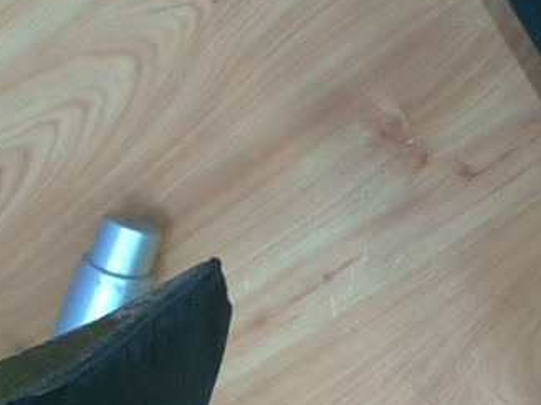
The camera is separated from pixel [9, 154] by 0.36 m.
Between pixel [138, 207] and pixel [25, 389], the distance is 0.25 m.
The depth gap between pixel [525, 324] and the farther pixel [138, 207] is 0.05 m.
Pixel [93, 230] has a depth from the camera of 0.35 m.
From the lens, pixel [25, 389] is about 0.09 m away.
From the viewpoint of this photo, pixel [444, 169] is 0.29 m away.
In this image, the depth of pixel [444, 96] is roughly 0.29 m.
